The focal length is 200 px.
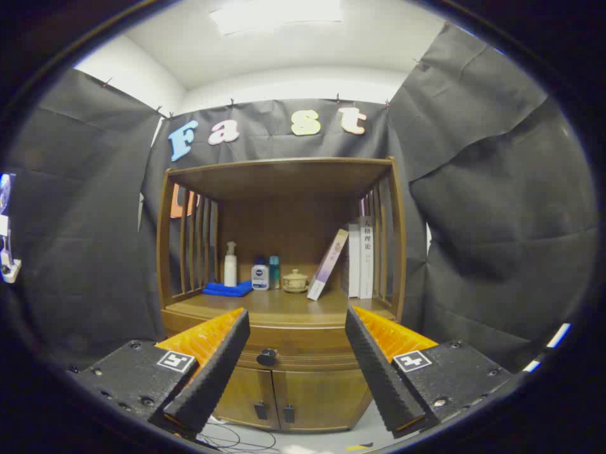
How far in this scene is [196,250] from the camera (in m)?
0.597

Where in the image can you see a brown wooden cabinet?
(294,391)

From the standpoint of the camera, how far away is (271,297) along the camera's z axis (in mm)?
580

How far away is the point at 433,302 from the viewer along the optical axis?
785 mm

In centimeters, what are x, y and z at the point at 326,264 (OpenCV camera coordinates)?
(6.6, 12.0, 55.9)

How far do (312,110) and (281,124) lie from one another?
25.9 centimetres

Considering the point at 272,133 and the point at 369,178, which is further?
the point at 272,133

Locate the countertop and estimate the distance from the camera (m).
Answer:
(275, 304), 0.514 m

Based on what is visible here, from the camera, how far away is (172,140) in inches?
45.50

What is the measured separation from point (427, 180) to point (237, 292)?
3.418 ft

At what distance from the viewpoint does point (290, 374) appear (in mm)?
330

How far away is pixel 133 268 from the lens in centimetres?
89.3

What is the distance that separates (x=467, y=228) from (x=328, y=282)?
645 mm

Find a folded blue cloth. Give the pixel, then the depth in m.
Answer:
(228,291), 0.573 m

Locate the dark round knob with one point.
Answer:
(267,357)

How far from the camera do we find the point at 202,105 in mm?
1294

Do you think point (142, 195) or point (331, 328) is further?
point (142, 195)

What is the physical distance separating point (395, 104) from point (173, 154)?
1596 millimetres

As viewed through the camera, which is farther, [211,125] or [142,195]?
[211,125]

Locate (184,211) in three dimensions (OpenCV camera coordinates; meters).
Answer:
(-0.338, -0.052, 0.510)

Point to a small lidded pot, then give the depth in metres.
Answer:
(295, 281), 0.639 metres

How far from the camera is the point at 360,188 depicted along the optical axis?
1.922 feet

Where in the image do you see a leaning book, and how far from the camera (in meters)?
(328,265), 0.559 meters
